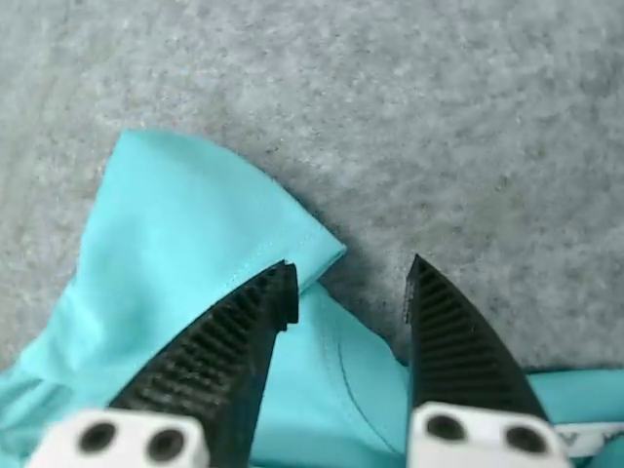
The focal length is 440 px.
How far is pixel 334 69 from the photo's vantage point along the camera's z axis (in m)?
0.15

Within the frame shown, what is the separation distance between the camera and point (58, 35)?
0.575 feet

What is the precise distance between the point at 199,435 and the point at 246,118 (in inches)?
4.44

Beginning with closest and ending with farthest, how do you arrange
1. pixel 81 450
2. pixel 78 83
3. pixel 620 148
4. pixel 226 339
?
pixel 81 450 < pixel 226 339 < pixel 620 148 < pixel 78 83

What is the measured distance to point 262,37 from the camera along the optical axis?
15.8 centimetres

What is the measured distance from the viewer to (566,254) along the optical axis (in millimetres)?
140

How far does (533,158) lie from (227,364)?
11.3cm

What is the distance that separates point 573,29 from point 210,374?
14.6 cm

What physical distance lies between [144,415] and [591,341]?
133 millimetres

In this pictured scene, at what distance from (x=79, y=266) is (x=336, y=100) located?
111 millimetres

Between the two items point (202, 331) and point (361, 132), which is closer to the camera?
point (202, 331)

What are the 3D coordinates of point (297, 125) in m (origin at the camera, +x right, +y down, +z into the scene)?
(-0.003, -0.036, 0.156)

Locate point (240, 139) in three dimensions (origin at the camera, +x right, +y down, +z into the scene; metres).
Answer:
(-0.024, -0.032, 0.160)

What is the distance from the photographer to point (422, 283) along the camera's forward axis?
0.389ft

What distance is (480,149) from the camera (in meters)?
0.14

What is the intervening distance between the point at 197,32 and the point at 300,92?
4.6cm

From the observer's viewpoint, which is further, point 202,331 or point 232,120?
point 232,120

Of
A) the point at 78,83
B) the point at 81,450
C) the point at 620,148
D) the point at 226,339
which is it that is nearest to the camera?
the point at 81,450

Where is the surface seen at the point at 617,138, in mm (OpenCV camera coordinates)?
(96, -27, 136)

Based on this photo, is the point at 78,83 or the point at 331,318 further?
the point at 78,83

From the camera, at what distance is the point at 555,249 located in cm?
14.1

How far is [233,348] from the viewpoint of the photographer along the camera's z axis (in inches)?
3.87

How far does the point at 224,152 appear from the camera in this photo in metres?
0.15
